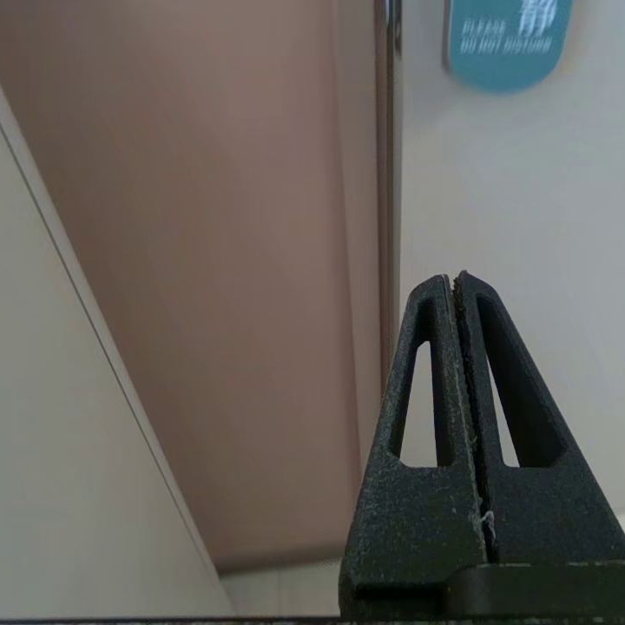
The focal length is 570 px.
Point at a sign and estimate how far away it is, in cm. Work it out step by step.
Location: (506, 33)
Edge pixels: (447, 46), (563, 46)
Size in the image = 563 − 447 = 116 px
Physical size ≈ 8.7 cm
Depth = focal length × physical size / size in the image = 570 × 8.7 / 116 = 42.8 cm
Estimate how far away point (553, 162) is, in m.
0.538
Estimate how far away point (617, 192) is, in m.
0.574
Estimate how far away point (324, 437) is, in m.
0.793
